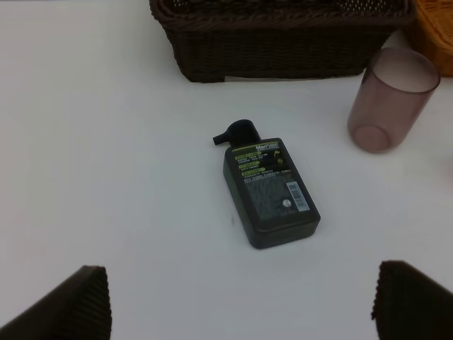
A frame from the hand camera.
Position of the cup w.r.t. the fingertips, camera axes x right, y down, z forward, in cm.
15.0, -9.8, 28.9
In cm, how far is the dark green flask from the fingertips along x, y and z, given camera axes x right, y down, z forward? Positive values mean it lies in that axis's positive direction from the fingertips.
3.3, -1.1, 27.1
